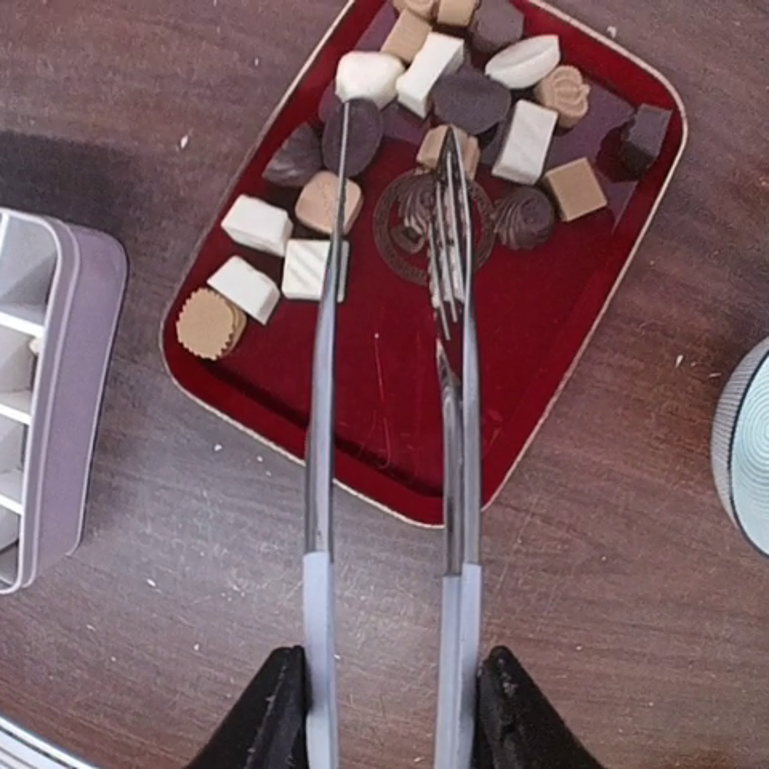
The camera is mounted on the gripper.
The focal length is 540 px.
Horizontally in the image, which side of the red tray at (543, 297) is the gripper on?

Left

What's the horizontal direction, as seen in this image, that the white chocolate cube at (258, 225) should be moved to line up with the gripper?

Right

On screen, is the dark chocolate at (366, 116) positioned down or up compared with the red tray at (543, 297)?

Up

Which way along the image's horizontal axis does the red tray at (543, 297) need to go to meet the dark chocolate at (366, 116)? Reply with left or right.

Left

